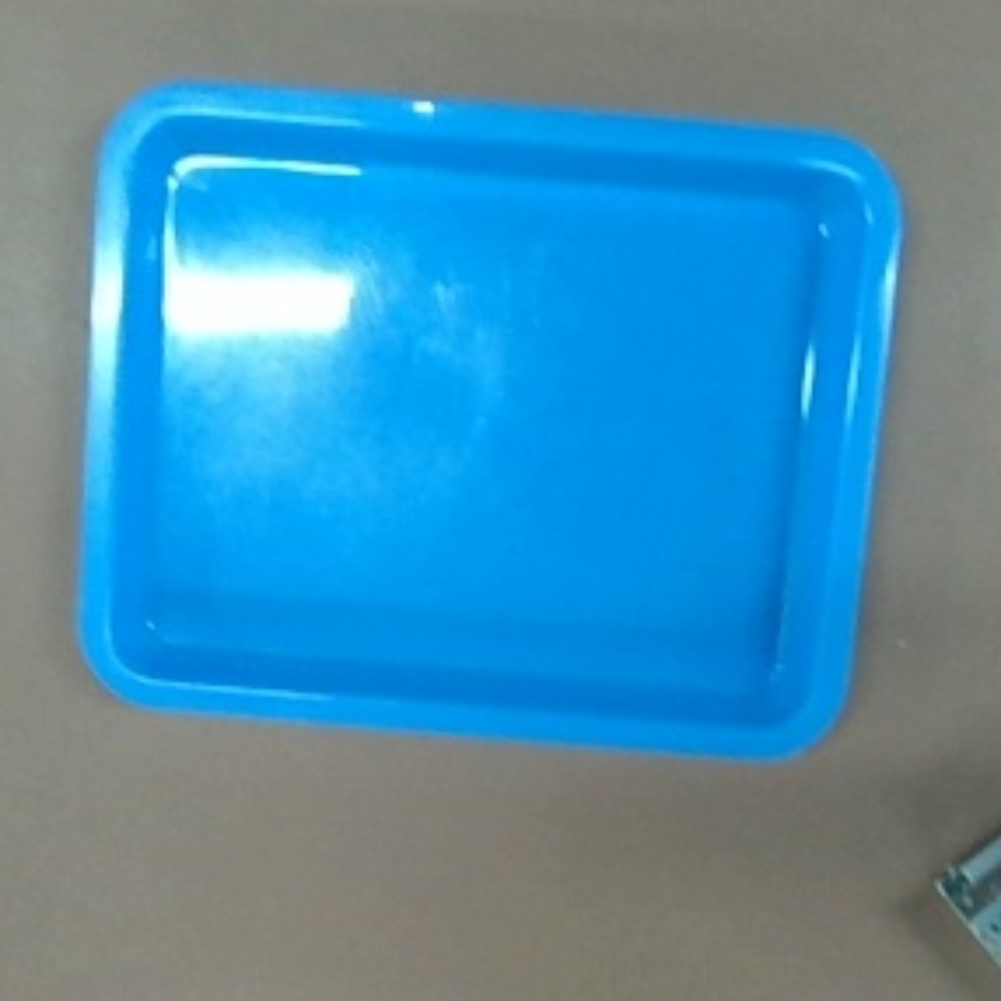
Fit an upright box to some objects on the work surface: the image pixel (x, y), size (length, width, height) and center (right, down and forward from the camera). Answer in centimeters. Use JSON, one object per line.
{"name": "blue plastic tray", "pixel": [481, 418], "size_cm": [33.1, 26.2, 3.2], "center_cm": [-0.8, -3.0, 59.2]}

